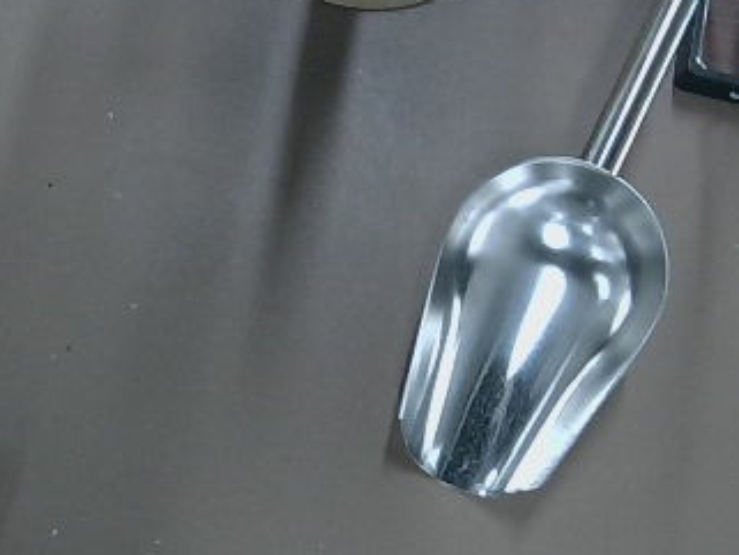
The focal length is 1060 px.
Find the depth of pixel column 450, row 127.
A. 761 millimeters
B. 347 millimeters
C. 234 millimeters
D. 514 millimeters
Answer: D
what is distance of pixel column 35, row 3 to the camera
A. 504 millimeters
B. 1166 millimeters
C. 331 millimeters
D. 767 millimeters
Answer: A
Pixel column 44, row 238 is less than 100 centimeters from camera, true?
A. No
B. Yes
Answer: B
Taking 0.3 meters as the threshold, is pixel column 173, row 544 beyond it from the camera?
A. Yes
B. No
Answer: A
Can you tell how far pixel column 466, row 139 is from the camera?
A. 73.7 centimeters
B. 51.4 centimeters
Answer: B
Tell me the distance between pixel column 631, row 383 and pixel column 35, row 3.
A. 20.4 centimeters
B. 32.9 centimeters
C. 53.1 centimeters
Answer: B
